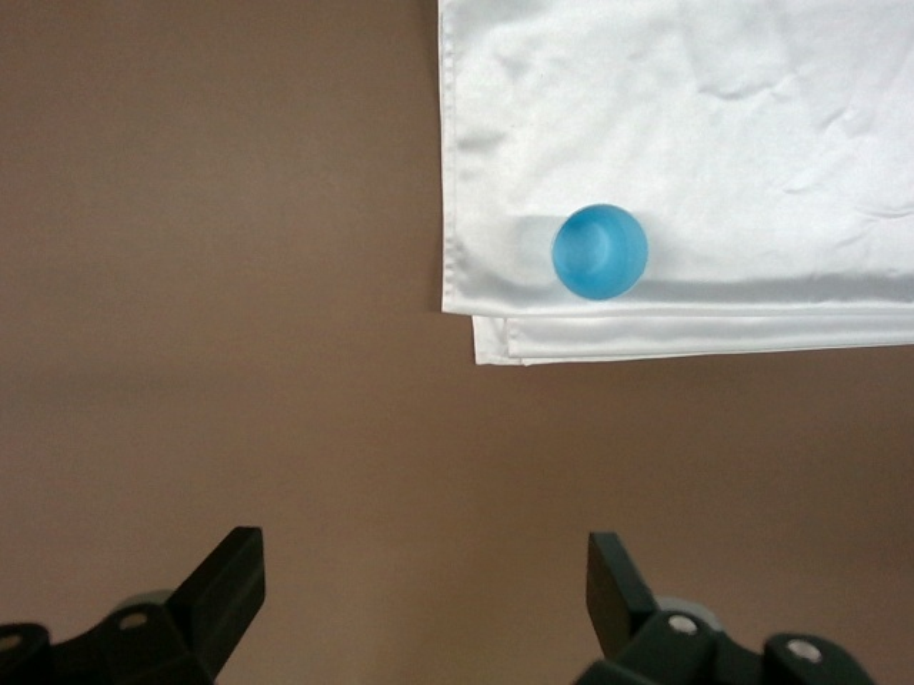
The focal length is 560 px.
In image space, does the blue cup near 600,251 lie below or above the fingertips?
The blue cup near 600,251 appears above the fingertips in the image.
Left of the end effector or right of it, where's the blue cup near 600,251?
Right, as far as I can tell.
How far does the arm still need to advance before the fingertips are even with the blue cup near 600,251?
Roughly 29.8 cm ahead of the tips.
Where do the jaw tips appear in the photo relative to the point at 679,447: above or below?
In the photo, the jaw tips are below the point at 679,447.
